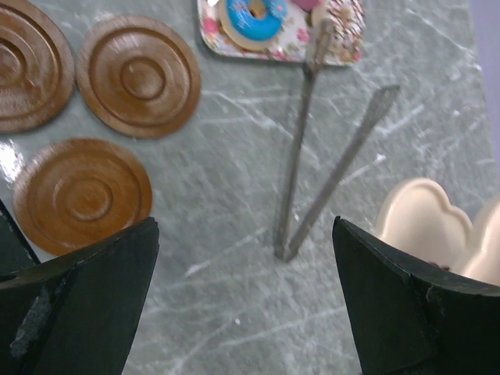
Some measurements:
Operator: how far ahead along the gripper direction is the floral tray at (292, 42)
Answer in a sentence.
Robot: Projected onto the approach axis, the distance from the fingertips to the floral tray at (292, 42) comes to 27.8 cm.
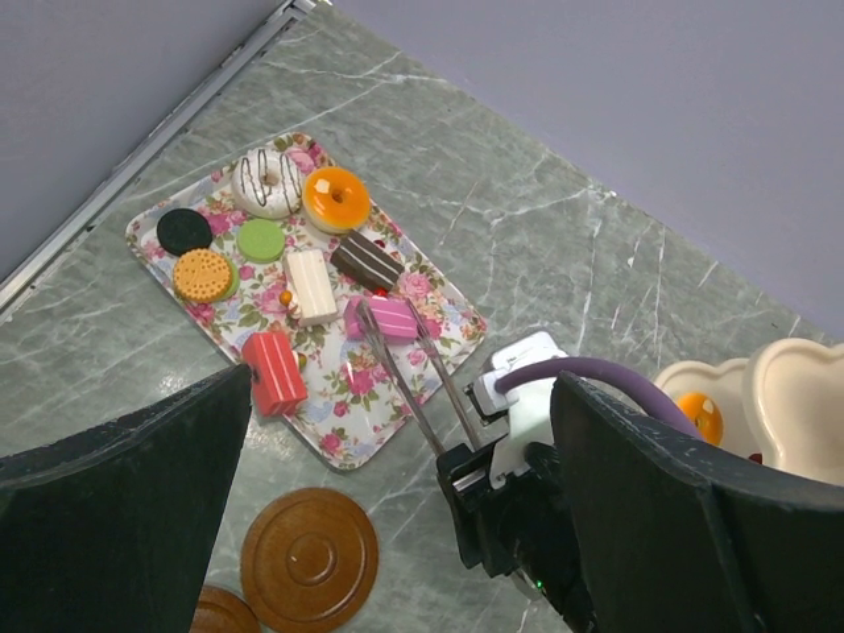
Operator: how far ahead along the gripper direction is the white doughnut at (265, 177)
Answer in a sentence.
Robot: Projected onto the approach axis, the distance from the fingertips to the white doughnut at (265, 177) comes to 34.2 cm.
